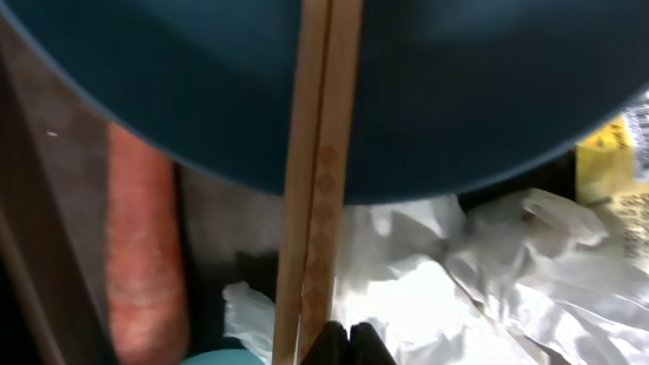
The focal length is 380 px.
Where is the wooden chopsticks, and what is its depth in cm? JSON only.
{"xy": [315, 194], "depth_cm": 9.4}
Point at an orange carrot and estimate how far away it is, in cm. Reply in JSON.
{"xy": [141, 253], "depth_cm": 13.5}
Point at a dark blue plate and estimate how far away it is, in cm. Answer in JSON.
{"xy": [459, 88], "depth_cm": 12.2}
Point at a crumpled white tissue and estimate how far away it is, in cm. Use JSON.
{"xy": [459, 300], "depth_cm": 12.0}
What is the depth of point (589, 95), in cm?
9.6
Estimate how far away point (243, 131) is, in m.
0.115
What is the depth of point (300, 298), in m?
0.096
